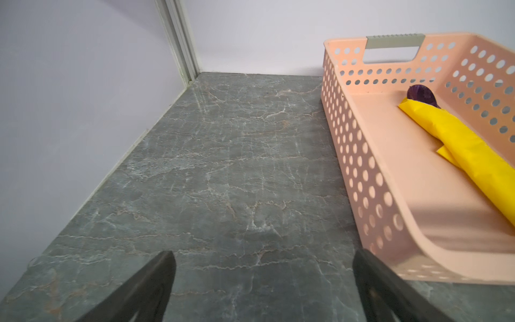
Q1. am i left of the pink perforated basket at pixel (431, 226)
Yes or no?
A1. Yes.

Q2. How far must I translate sideways so my jaws align with the yellow paper at pixel (465, 150)?
A2. 0.231 m to the right.

Q3. Tell me how much farther the gripper must advance to line up with the yellow paper at pixel (465, 150).
A3. 0.119 m.

Q4. gripper pushed 0.1 m where it points... still short of the pink perforated basket at pixel (431, 226)? Yes or no?
A4. No.

Q5. What's the vertical misalignment between the gripper heading and the yellow paper at pixel (465, 150), seen in the wrist cam?
A5. 0.005 m up.

